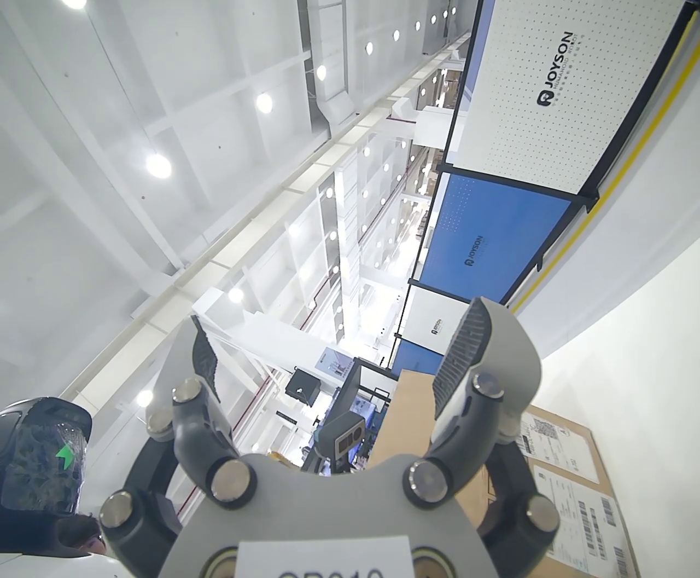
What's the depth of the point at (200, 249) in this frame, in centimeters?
About 427.4 cm from the camera.
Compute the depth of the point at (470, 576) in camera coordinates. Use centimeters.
Estimated at 4.4 cm.
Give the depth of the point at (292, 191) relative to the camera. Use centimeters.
Roughly 472.6 cm.
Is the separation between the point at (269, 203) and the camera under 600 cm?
Yes
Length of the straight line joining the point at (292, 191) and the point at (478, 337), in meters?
Roughly 5.040 m.
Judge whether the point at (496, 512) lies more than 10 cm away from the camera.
No
